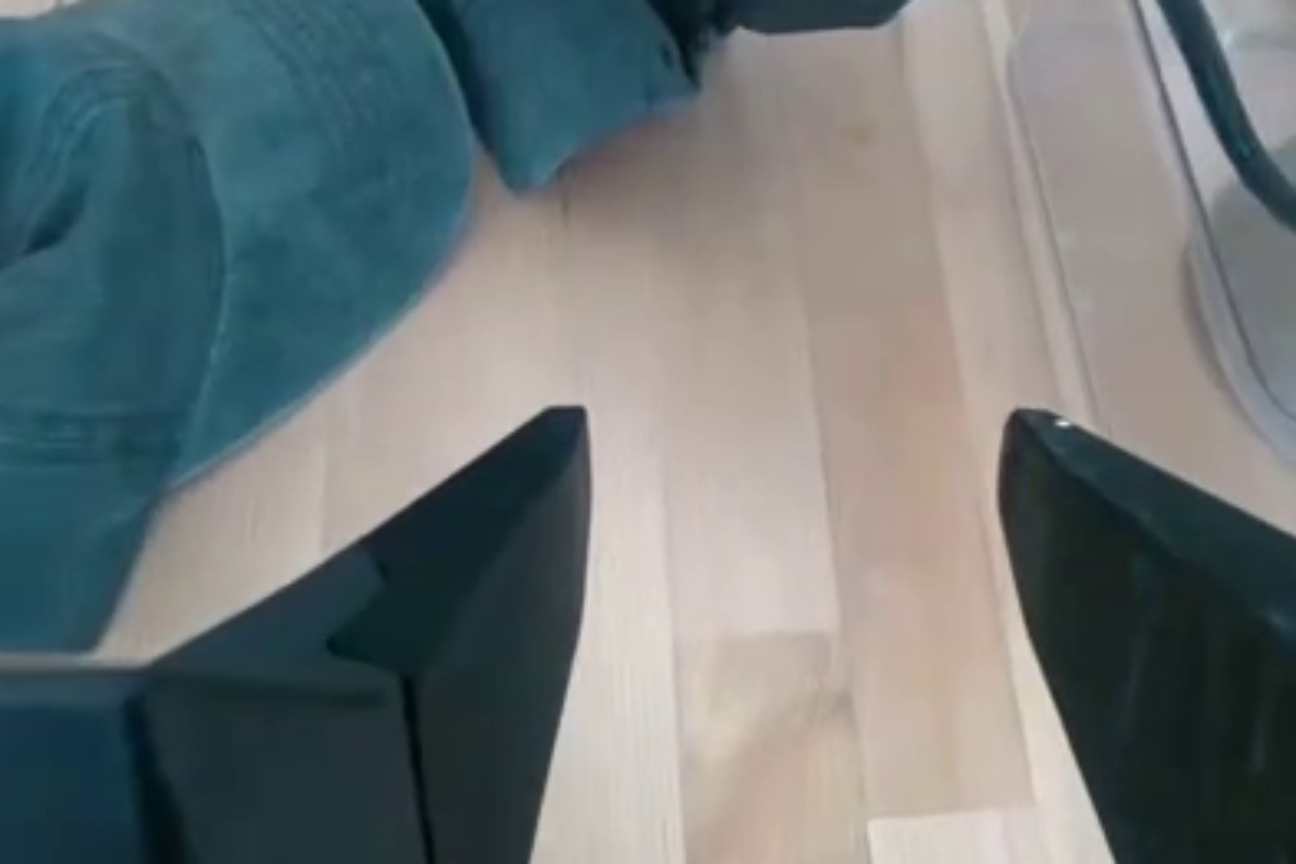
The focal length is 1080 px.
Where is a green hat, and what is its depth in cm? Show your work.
Pixel: (31, 245)
Opposite edges: (14, 20), (118, 587)
Span in pixels = sqrt((118 - 14)**2 + (587 - 20)**2) = 576 px
Real span ~ 15.7 cm
Distance from the camera = focal length * real span / span in pixels = 1080 * 15.7 / 576 = 29.4 cm
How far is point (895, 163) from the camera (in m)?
0.37
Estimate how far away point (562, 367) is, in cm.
31.8
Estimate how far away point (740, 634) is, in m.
0.29
